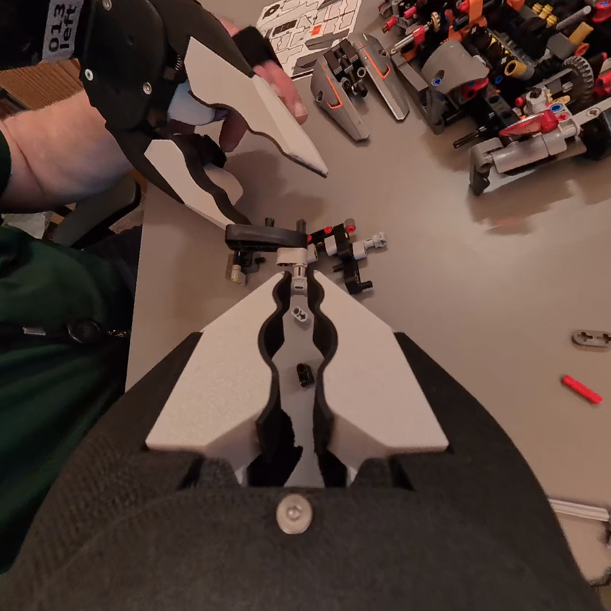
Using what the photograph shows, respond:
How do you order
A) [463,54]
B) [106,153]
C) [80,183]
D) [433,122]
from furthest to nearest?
[80,183] > [106,153] > [433,122] > [463,54]

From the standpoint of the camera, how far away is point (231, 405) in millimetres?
72

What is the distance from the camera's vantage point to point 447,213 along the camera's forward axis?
209 millimetres

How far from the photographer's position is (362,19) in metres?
0.31

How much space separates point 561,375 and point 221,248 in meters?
0.27

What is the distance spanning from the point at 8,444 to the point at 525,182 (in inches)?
16.49

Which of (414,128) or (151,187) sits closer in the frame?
(414,128)

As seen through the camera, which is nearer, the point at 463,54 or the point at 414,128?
the point at 463,54

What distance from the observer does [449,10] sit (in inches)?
8.70

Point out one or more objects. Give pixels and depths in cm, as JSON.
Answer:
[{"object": "sticker sheet", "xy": [312, 17], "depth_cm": 35.4}, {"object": "red axle", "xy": [580, 389], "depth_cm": 14.8}, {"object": "large partly built car model", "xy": [525, 56], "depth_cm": 19.6}, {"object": "light grey connector", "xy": [298, 281], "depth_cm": 14.6}, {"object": "sub-assembly", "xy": [344, 249], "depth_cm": 21.2}]

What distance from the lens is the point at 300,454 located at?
0.20m

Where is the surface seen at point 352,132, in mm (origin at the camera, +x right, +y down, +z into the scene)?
(39, -148, 259)

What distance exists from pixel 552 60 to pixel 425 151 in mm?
80

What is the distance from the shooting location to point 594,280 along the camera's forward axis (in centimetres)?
16.4

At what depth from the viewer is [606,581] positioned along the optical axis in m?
0.13

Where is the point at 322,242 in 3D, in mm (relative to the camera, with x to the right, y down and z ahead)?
(12, -47, 226)

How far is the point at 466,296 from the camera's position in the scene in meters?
0.19

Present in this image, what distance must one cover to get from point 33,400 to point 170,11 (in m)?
0.30
